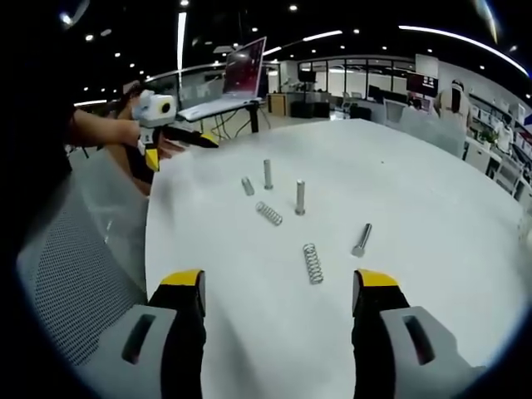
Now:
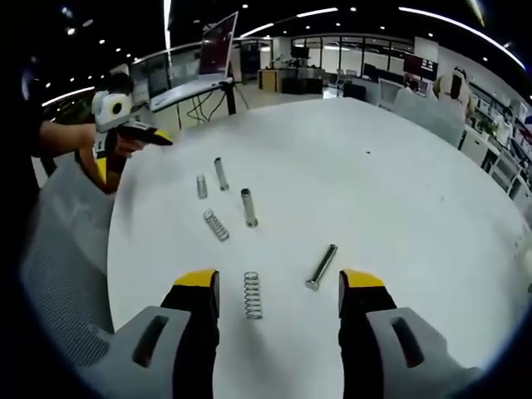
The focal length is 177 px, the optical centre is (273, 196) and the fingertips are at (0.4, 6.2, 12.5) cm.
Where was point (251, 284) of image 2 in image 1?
[309, 255]
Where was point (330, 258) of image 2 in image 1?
[367, 232]
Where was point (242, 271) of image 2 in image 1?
[299, 246]
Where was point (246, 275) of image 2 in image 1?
[305, 247]
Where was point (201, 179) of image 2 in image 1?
[246, 181]
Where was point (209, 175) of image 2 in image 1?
[252, 178]
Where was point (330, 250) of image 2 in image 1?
[367, 227]
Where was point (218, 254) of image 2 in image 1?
[274, 235]
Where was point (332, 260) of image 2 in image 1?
[368, 235]
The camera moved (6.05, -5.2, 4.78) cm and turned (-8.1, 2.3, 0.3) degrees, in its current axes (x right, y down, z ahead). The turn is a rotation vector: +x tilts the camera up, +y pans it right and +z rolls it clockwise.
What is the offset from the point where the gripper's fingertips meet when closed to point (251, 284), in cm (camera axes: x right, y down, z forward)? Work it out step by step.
Match in image 1: (309, 255)
Lens distortion: too large to triangulate
Estimated depth: about 17.5 cm
Right of the camera: about -2.4 cm
Down from the camera: about 9.7 cm
Offset = (right, down, depth) - fingertips = (-2.4, 9.7, 17.5) - (0.4, 6.2, 12.5) = (-2.8, 3.5, 5.0) cm
Between the fingers? no
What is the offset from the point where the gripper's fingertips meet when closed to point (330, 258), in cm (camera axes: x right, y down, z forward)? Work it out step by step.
Match in image 1: (367, 232)
Lens distortion: noticeable, but triangulation still works here
With the camera's turn undone = (367, 232) rotated by (8.1, -2.3, -0.3) degrees = (357, 206)
Shift in y = 206 - 258 = -52 px
Pixels from centre = 206 - 196 = 10 px
Depth = (focal length * move down - pixels from centre * move ahead) / shift = (177 * (-5.2) - 10 * 4.78) / (-52) = (-920.4 - 47.8) / (-52) = -968.2 / (-52) = 18.6 cm
Right of the camera: about 6.6 cm
Down from the camera: about 7.2 cm
Offset = (right, down, depth) - fingertips = (6.6, 7.2, 18.6) - (0.4, 6.2, 12.5) = (6.2, 1.0, 6.1) cm
Between the fingers? no
